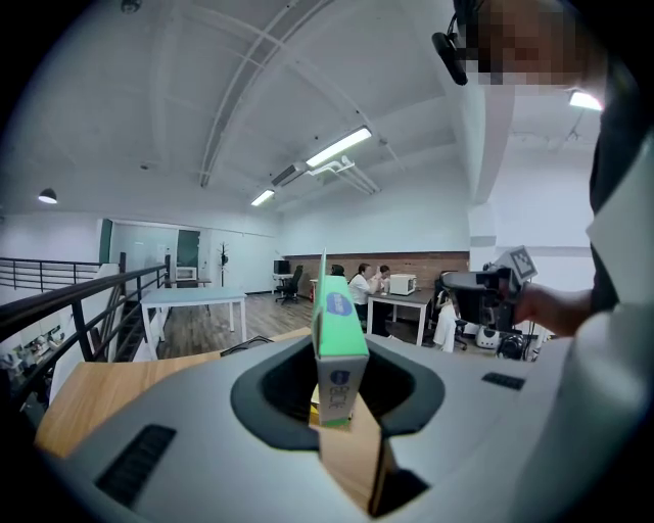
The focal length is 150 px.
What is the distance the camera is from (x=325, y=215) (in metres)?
4.313

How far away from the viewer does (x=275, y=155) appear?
293.8 centimetres

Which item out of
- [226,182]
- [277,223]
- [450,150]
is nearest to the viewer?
[450,150]

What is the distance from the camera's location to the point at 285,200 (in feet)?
16.419

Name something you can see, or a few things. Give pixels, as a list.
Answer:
- green box (339, 337)

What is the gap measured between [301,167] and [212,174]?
8.792ft

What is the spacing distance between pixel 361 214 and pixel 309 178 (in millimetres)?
1444

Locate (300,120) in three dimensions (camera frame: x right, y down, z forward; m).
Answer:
(-0.482, -2.311, 2.014)

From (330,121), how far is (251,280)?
5114 millimetres

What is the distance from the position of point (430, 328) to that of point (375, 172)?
3.400m

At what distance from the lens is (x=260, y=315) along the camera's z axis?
3.239m

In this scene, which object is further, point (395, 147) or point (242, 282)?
point (242, 282)

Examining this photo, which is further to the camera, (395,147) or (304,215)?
(304,215)

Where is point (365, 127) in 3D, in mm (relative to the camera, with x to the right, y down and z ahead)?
(456, -1727, 1621)

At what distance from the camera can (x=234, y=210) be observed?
15.358ft

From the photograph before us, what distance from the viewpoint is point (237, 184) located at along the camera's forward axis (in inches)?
159.92

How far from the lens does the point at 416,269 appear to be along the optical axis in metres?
2.774

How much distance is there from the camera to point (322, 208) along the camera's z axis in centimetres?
440.1
